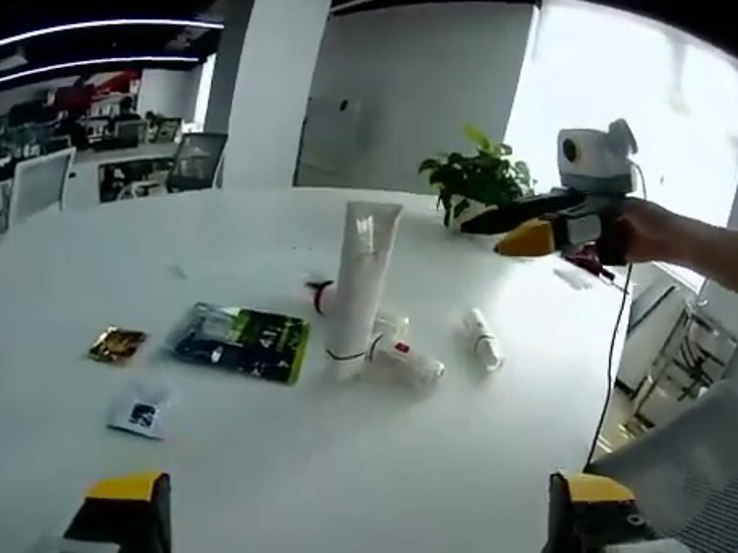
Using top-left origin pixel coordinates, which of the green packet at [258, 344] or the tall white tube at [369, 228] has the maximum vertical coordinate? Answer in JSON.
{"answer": "the green packet"}

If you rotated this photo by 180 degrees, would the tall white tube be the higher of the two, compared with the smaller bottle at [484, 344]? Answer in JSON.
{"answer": "no"}

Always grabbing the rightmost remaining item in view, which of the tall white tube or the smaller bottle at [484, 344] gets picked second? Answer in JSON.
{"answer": "the tall white tube"}

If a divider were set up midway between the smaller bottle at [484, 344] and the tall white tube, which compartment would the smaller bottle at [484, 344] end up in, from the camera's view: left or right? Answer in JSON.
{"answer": "right"}

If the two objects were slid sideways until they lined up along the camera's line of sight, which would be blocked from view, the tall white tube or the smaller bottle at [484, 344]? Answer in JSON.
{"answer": "the smaller bottle"}

